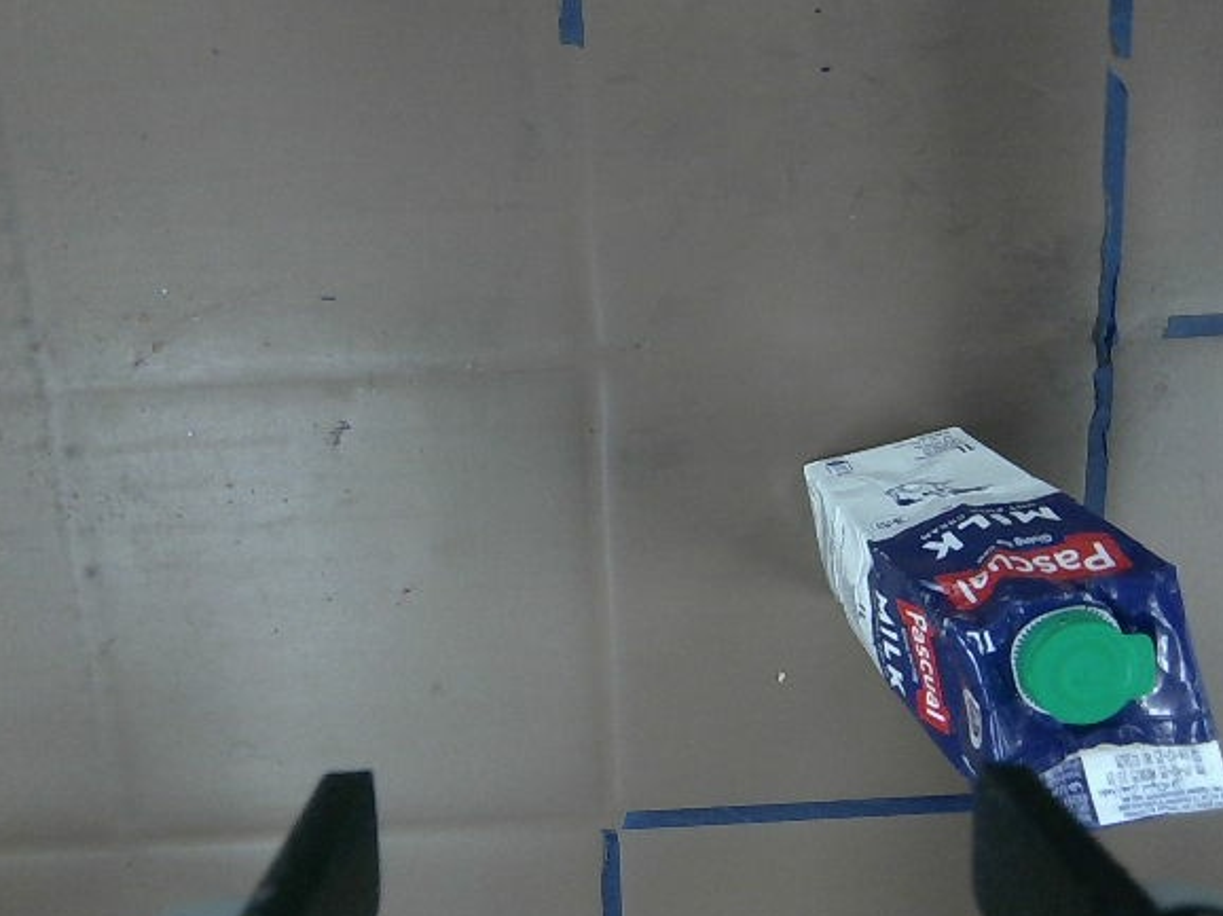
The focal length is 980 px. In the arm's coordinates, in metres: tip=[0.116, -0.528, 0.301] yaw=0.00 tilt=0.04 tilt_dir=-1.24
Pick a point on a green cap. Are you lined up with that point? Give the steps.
Green cap: pixel (1080, 669)
Going straight down, the gripper lands at: (616, 465)
Error right in the picture ≈ 0.124 m
Error up in the picture ≈ -0.028 m
Picture right, in the arm's axes = (cos(yaw), sin(yaw)) = (cos(0.00), sin(0.00)) = (1.000, 0.000)
Picture up, in the arm's axes = (-sin(yaw), cos(yaw)) = (0.000, 1.000)
Move = error right × picture right + error up × picture up = 0.124 × (1.000, 0.000) + (-0.028) × (0.000, 1.000) = (0.124, -0.028) m
New position = tip + move = (0.116, -0.528) + (0.124, -0.028) = (0.240, -0.556) m
Length of the move = √(0.124² + (-0.028)²) = 0.127 m
Lined up (within 0.02 m)? 0.127 ≥ 0.02, so no
